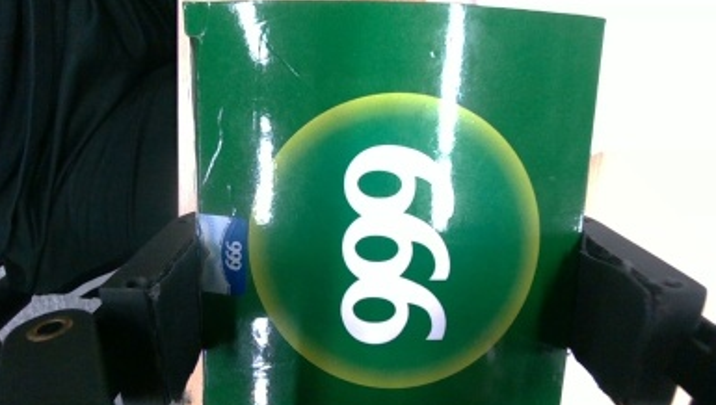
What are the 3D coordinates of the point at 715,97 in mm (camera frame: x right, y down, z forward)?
(258, -76, 300)

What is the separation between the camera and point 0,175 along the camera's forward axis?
31.5 cm

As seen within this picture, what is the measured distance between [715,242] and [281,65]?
387mm

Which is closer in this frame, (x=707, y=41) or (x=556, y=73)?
(x=556, y=73)

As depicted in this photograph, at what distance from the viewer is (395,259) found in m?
0.074

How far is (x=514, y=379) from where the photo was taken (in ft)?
0.266

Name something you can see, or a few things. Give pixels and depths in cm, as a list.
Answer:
- glossy green box [398,171]: 7.1 cm

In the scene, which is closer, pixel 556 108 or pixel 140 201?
pixel 556 108

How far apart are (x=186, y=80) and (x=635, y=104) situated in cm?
31.5

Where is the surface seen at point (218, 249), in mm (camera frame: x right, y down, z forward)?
(-26, 9, 75)

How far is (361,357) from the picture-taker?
0.076 metres

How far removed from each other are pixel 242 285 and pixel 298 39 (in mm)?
45

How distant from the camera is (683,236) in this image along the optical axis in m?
0.317

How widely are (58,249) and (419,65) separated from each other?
0.422 metres

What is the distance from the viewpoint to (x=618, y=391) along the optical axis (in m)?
0.073

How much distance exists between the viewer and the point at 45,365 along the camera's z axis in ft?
0.177

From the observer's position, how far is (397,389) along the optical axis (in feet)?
0.254
